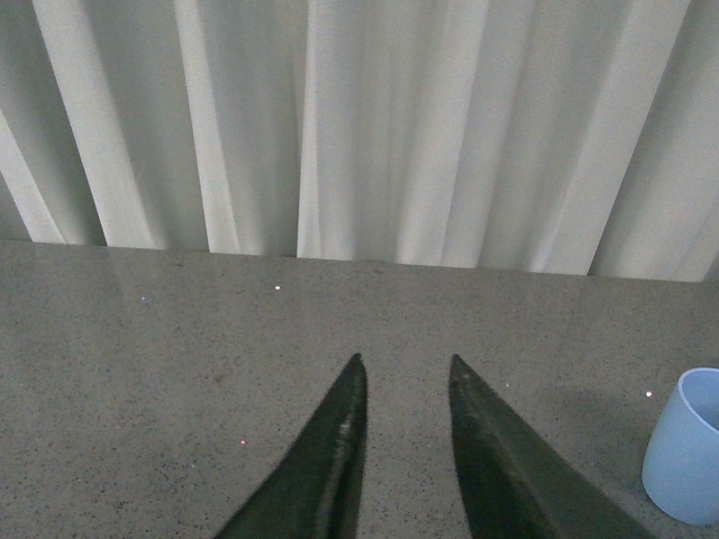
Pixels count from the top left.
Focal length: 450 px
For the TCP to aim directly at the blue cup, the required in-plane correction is 228 mm to the right and 220 mm down.
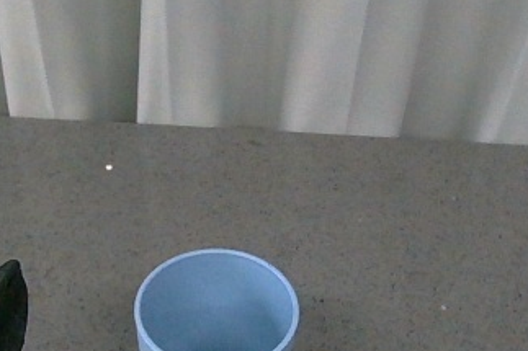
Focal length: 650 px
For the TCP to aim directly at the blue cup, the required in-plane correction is 17 mm to the left and 195 mm down.
